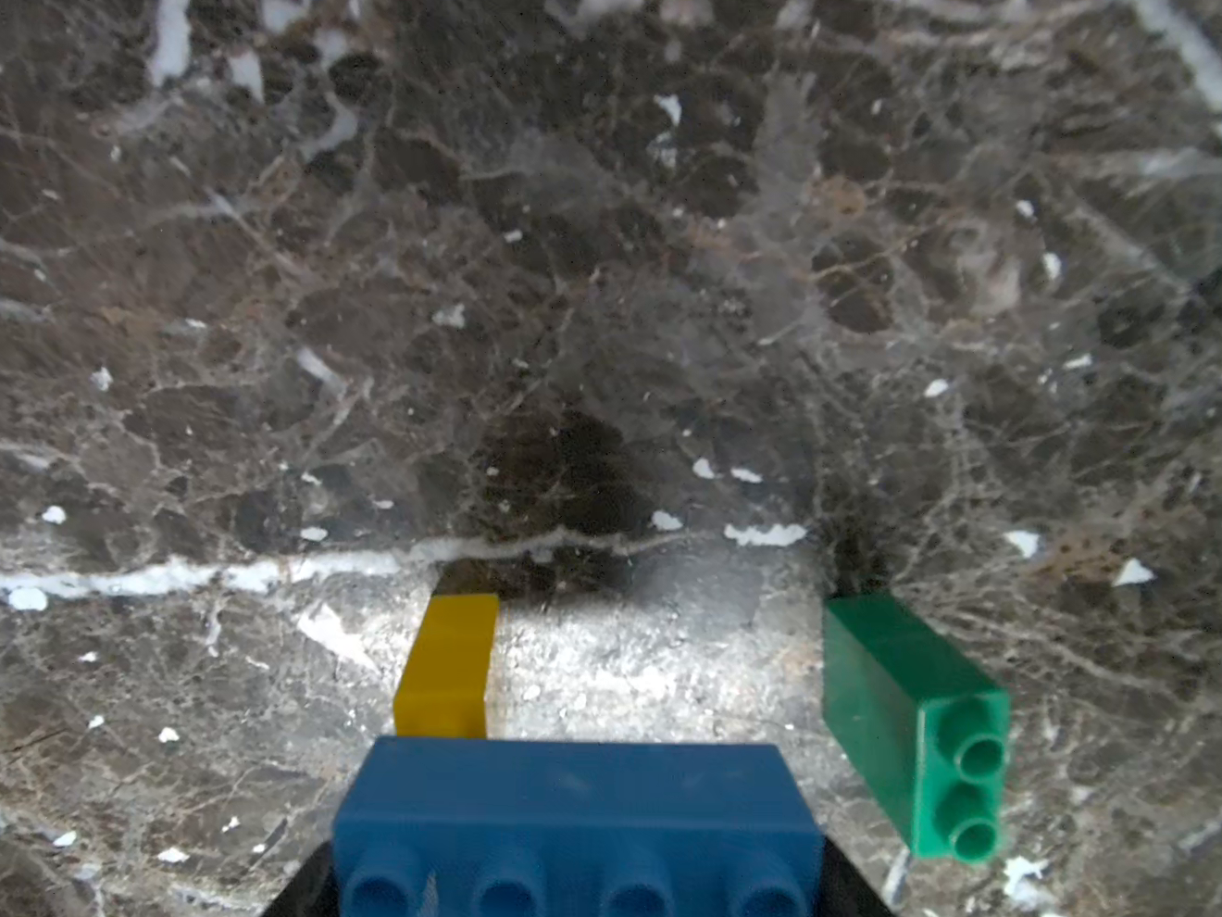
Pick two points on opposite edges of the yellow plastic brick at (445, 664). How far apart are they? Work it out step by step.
True size ≈ 1.6 cm
Edges: (407, 661), (488, 669)
Size in pixels = √((488 - 407)² + (669 - 661)²) = 81 px
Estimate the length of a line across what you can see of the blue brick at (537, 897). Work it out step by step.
True size ≈ 5.8 cm
Edges: (342, 893), (814, 904)
Size in pixels = √((814 - 342)² + (904 - 893)²) = 472 px
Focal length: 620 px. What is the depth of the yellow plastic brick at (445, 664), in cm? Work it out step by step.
Distance from the camera = focal length × true size / size in pixels = 620 × 1.6 / 81 = 12.2 cm
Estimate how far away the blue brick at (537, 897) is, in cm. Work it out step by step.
Distance from the camera = focal length × true size / size in pixels = 620 × 5.8 / 472 = 7.6 cm
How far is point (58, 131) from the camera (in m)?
0.113
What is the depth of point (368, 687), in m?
0.146
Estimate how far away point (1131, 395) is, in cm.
13.1
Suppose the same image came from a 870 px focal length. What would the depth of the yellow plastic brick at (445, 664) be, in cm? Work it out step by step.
Distance from the camera = focal length × true size / size in pixels = 870 × 1.6 / 81 = 17.2 cm
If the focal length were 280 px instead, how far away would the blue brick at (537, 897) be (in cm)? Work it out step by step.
Distance from the camera = focal length × true size / size in pixels = 280 × 5.8 / 472 = 3.4 cm
